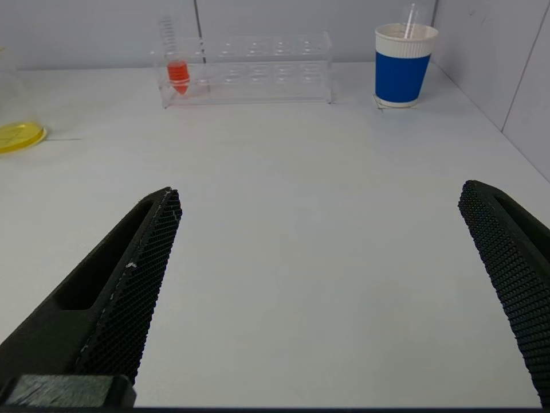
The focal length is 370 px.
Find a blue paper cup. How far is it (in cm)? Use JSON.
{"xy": [401, 53], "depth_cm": 45.0}
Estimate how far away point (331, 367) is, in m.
0.223
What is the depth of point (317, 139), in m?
0.442
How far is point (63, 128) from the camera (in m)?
0.481
